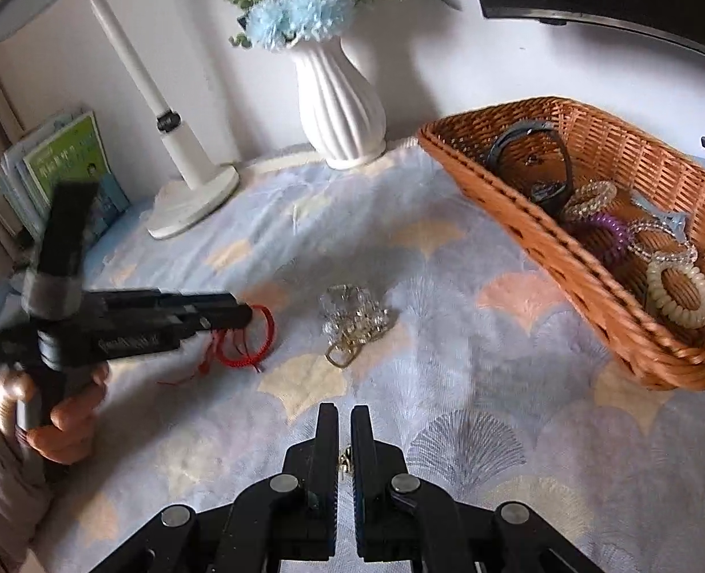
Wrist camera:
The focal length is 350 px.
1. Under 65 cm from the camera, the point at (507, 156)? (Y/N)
Y
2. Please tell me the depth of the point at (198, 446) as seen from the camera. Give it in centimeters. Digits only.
19.0
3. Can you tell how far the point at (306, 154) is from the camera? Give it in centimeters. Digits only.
45.3
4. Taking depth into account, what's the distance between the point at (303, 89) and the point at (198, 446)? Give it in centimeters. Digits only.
35.3
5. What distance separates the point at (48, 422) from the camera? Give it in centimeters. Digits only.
15.4
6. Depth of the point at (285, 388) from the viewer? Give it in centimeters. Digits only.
20.7
